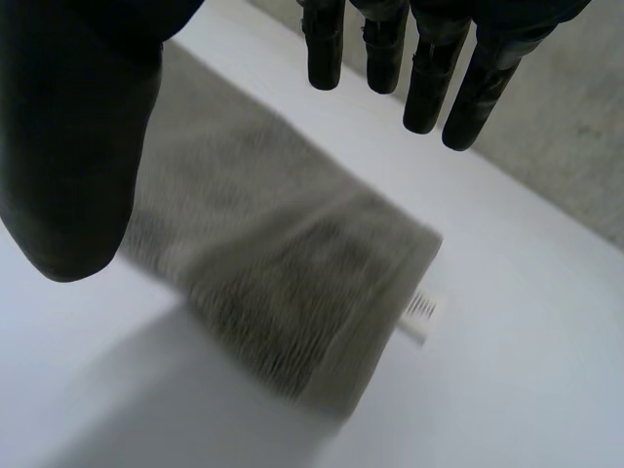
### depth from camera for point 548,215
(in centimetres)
56.2 centimetres

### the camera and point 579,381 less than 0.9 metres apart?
Yes

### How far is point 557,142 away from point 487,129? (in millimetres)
98 millimetres

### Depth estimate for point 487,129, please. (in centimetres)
59.3 centimetres

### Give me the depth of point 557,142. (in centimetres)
55.3 centimetres

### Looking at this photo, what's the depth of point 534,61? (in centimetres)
53.0 centimetres

